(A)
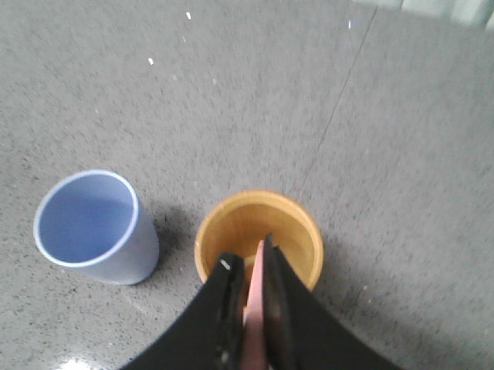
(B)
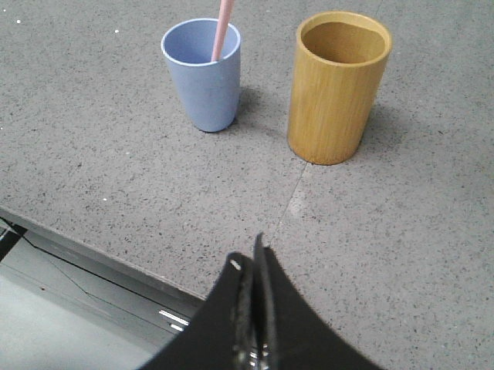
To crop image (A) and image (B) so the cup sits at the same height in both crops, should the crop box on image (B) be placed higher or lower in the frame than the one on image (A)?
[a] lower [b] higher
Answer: [b]
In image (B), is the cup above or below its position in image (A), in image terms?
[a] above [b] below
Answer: [a]
